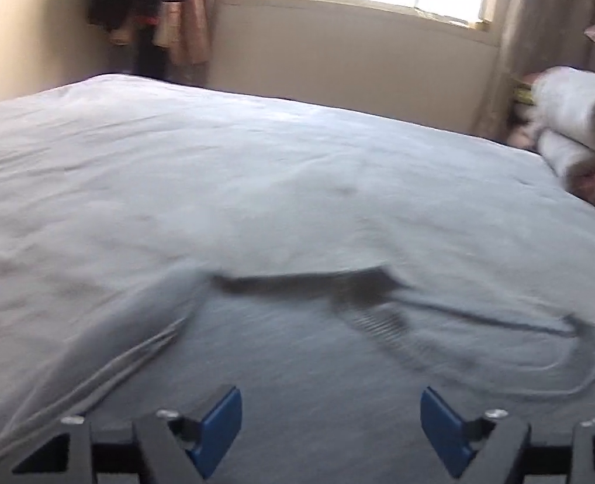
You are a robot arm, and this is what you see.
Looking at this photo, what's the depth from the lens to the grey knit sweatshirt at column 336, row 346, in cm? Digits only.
21.8

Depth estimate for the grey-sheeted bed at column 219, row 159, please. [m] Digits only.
0.541

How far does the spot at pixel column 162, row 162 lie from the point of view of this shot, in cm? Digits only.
50.6

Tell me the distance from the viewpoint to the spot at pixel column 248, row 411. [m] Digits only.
0.171

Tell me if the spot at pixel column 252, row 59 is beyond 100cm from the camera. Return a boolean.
true

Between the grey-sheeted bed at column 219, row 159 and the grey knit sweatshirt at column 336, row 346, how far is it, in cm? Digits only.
37.8

